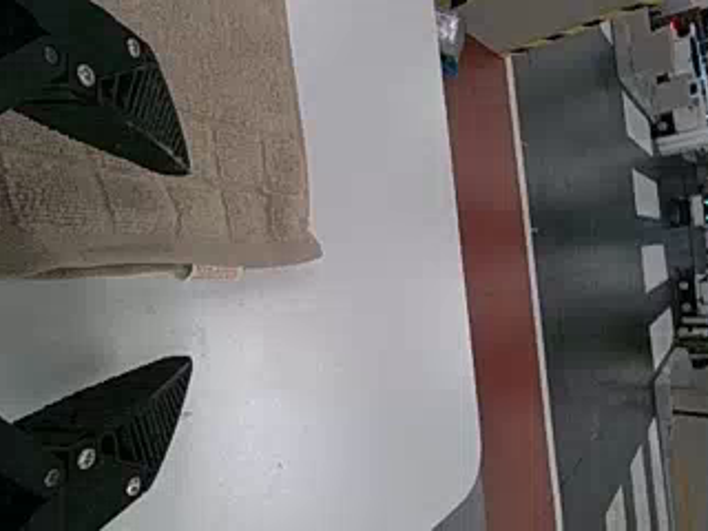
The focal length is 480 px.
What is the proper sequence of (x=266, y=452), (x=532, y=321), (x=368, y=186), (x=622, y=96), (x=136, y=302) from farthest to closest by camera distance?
(x=622, y=96) > (x=532, y=321) > (x=368, y=186) > (x=266, y=452) > (x=136, y=302)

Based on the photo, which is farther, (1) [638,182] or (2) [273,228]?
(1) [638,182]

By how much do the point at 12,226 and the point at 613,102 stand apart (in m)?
6.172

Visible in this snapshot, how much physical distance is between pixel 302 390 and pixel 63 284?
0.435 ft

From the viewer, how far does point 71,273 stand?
0.190 m

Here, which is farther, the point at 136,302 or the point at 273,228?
the point at 273,228

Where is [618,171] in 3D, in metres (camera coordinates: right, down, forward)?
(2.831, -1.008, 5.033)

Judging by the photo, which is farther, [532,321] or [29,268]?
[532,321]

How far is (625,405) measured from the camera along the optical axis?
427.0cm

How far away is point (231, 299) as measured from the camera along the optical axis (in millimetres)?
244

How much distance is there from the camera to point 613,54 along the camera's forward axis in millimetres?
5512

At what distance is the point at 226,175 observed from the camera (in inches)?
9.48

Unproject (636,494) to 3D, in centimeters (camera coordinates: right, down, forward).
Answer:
(249.8, 203.0, 415.6)

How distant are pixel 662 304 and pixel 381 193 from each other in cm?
731.2

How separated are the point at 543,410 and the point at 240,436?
2.914 metres

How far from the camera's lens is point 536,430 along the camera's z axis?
2.698m

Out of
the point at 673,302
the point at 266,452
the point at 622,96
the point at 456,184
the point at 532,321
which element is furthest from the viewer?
the point at 673,302

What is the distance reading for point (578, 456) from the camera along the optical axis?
319.2 centimetres

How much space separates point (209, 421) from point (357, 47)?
264 mm

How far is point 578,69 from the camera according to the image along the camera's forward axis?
13.735 ft

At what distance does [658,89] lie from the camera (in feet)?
22.407

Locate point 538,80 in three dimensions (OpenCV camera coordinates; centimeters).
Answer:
(128.3, -128.5, 328.2)

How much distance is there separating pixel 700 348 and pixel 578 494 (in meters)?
5.288
